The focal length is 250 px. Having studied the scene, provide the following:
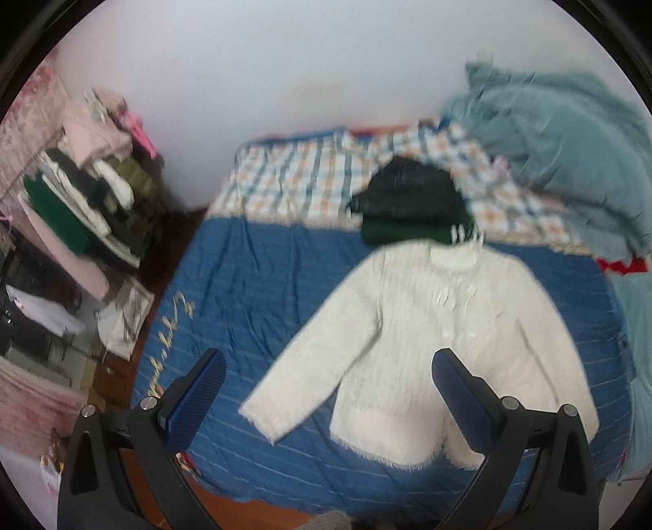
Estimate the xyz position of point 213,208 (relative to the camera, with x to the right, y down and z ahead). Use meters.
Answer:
(-0.447, -0.263, 0.882)

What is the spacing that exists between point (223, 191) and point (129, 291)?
105.0cm

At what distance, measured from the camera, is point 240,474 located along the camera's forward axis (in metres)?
0.380

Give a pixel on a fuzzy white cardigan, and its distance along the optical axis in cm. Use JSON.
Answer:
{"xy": [432, 338], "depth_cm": 47.0}

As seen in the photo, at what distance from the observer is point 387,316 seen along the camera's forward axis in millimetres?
520

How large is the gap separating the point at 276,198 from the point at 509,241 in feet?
2.518

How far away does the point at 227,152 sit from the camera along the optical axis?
1220mm

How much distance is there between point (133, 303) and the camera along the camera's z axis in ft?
4.144

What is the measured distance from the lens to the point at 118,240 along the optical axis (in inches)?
42.13

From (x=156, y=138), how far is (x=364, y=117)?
124.6 centimetres

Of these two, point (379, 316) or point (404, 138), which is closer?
point (379, 316)

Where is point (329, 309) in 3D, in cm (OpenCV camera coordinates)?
(0.4, 7.5, 55.1)

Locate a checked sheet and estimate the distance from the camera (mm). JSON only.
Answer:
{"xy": [302, 179], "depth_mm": 874}

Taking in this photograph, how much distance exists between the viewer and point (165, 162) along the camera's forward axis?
1.271 metres

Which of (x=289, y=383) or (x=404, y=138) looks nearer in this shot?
(x=289, y=383)

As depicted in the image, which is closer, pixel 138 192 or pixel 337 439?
pixel 337 439

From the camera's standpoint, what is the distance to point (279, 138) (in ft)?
3.621

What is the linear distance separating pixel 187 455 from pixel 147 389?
0.237 m

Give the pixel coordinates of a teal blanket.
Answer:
(562,151)

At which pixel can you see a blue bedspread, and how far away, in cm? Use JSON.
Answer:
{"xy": [253, 285], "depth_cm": 65.4}

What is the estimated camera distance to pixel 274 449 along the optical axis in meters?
0.405
